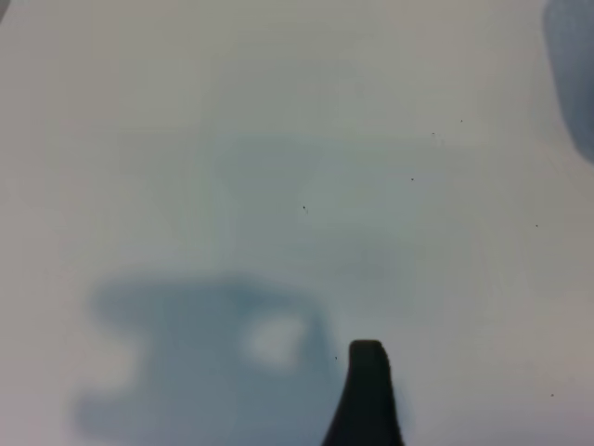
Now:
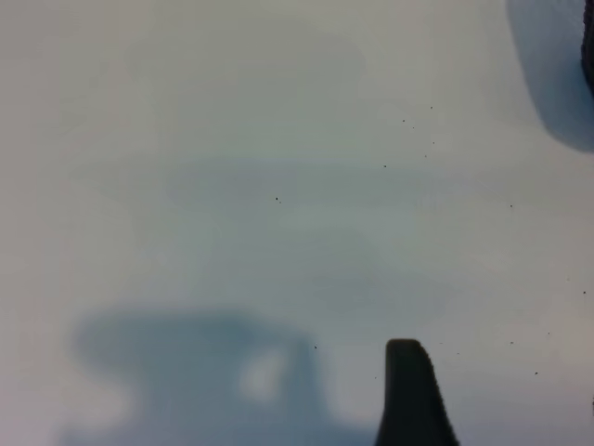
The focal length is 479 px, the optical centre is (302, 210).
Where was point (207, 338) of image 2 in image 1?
[225, 345]
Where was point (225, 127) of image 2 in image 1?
[250, 136]
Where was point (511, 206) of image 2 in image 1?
[530, 229]
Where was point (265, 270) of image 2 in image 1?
[283, 281]
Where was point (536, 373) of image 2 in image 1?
[544, 398]
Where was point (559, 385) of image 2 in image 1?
[566, 411]
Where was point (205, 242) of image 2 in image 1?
[226, 250]
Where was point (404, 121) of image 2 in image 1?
[427, 136]
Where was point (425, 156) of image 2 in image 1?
[446, 174]
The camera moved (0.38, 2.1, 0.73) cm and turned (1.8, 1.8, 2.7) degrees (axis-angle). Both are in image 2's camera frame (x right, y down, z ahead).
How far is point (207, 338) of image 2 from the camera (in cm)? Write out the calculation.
In image 1: (225, 345)
Lens distortion: small
Corrected for the turn = (225, 345) rotated by (-1.8, -1.8, -2.7) degrees = (216, 366)
Shift in y = 366 − 338 = 28 px
Pixels from centre = 366 − 210 = 156 px
Depth = (focal length × move down − pixels from centre × move ahead) / shift = (479 × 2.1 − 156 × 0.73) / 28 = (1005.9 − 113.88) / 28 = 892.02 / 28 = 31.9 cm
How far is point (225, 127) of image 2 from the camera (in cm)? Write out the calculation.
In image 1: (250, 136)
Lens distortion: small
Corrected for the turn = (250, 136) rotated by (-1.8, -1.8, -2.7) degrees = (232, 154)
Shift in y = 154 − 127 = 27 px
Pixels from centre = 154 − 210 = -56 px
Depth = (focal length × move down − pixels from centre × move ahead) / shift = (479 × 2.1 − (-56) × 0.73) / 27 = (1005.9 − (-40.88)) / 27 = 1046.78 / 27 = 38.8 cm
